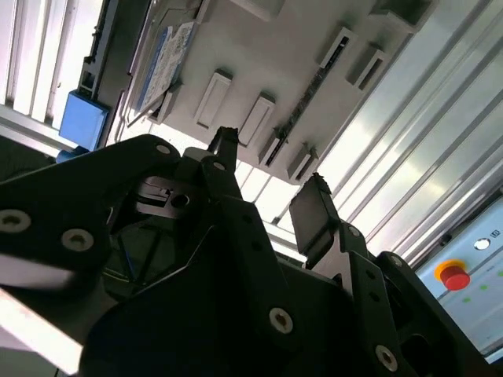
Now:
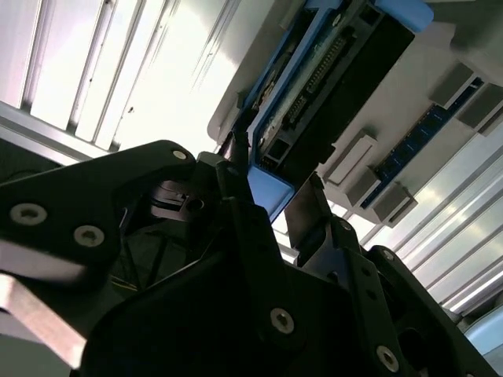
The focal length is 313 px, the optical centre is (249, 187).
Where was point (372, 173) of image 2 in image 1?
[274, 134]
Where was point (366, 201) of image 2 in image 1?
[270, 159]
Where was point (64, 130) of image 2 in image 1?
[4, 105]
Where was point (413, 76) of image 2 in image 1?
[296, 41]
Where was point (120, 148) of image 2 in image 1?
[54, 121]
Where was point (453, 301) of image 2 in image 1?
hidden
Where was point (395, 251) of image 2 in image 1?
hidden
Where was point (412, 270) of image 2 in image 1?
hidden
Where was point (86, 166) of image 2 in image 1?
on the gripper
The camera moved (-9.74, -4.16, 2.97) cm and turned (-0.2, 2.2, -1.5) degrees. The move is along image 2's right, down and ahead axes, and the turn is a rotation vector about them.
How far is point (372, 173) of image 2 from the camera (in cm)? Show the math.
In image 1: (274, 134)
Lens distortion: small
Corrected for the turn = (274, 134) rotated by (0.2, -2.2, 1.5) degrees = (263, 134)
Parallax in x = 263 - 372 = -109 px
Pixels from centre = 263 - 249 = 14 px
Depth = (focal length * move right - pixels from centre * move ahead) / parallax = (313 * (-9.74) - 14 * 2.97) / (-109) = (-3048.62 - 41.58) / (-109) = -3090.2 / (-109) = 28.4 cm
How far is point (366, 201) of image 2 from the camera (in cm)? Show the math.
In image 1: (270, 159)
Lens distortion: small
Corrected for the turn = (270, 159) rotated by (0.2, -2.2, 1.5) degrees = (259, 158)
Parallax in x = 259 - 366 = -107 px
Pixels from centre = 259 - 249 = 10 px
Depth = (focal length * move right - pixels from centre * move ahead) / parallax = (313 * (-9.74) - 10 * 2.97) / (-107) = (-3048.62 - 29.7) / (-107) = -3078.32 / (-107) = 28.8 cm
